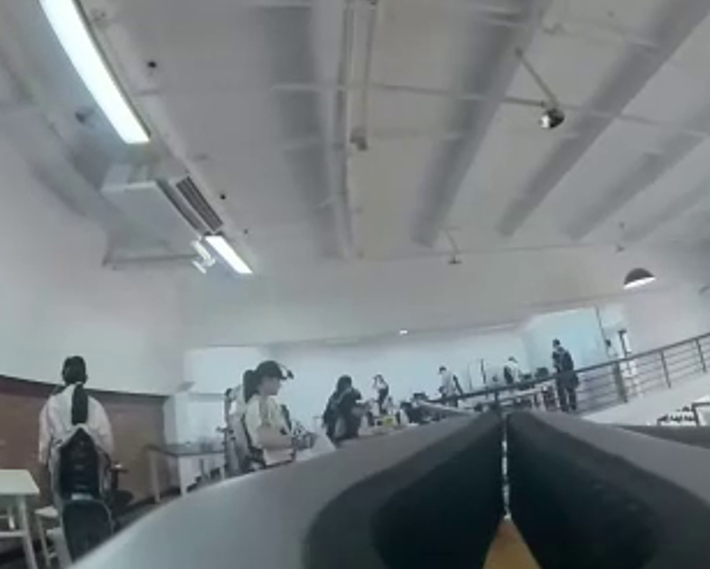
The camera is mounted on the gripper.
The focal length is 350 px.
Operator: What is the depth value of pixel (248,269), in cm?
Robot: Looks like 416.5 cm.
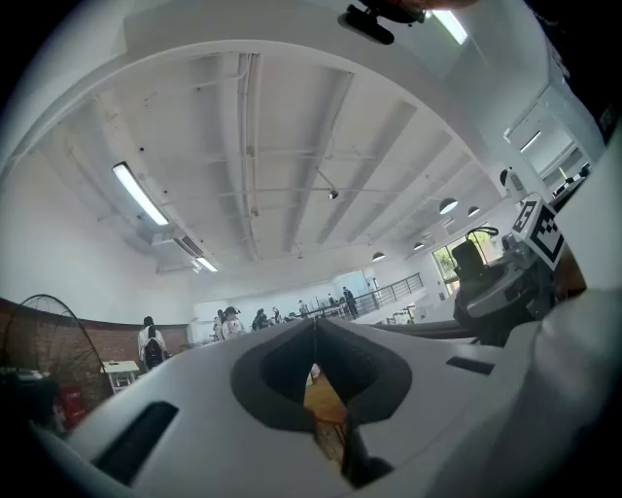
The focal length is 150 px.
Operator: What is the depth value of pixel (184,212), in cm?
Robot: Looks like 212.2 cm.
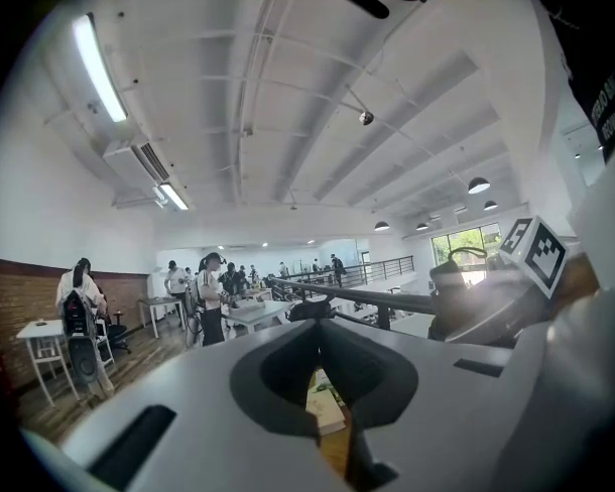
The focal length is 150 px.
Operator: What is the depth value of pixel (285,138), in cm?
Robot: Looks like 228.4 cm.
